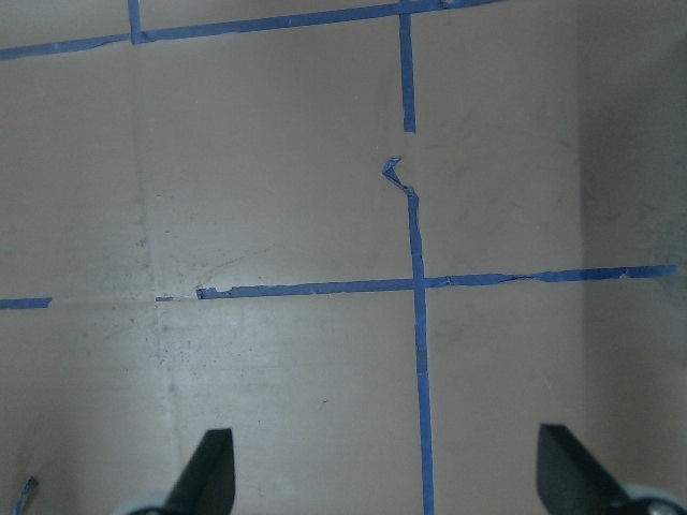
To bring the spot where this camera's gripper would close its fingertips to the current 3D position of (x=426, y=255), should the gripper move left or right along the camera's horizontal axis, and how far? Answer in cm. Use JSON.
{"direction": "right", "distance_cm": 5.8}

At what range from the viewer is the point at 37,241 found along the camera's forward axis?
0.48 meters

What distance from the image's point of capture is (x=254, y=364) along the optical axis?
1.561 feet

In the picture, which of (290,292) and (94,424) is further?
(94,424)

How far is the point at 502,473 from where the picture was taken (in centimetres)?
46.3

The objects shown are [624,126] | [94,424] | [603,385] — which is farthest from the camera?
[94,424]

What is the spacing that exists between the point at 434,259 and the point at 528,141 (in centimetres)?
13.0

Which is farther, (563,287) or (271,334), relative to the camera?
(271,334)

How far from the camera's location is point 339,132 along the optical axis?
44.2 cm

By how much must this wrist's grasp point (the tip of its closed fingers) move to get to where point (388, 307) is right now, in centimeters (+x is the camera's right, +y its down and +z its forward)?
(2.4, -1.1, 29.7)

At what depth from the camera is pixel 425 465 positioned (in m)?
0.47

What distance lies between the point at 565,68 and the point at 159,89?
35.8 centimetres

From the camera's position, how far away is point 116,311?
484 mm

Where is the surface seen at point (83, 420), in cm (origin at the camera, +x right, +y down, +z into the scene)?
(-27.1, 16.8, 50.2)

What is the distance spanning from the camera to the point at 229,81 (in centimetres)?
44.7

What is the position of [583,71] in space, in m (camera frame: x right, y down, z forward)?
(0.196, -0.154, 0.416)

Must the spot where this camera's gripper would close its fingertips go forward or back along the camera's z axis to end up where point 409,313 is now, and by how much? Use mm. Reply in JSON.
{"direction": "forward", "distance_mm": 295}

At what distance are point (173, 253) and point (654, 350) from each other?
446 millimetres

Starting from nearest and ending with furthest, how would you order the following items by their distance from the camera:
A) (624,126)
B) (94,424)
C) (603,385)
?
1. (624,126)
2. (603,385)
3. (94,424)

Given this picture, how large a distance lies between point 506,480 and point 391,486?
108 mm

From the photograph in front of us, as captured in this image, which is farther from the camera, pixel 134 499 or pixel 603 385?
pixel 134 499

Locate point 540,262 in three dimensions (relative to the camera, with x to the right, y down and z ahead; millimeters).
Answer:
(168, 7, 438)

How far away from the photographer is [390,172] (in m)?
0.44

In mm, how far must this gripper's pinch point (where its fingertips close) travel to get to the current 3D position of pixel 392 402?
318

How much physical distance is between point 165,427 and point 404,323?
260 mm

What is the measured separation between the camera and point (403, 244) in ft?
1.47

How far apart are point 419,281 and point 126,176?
29.1cm
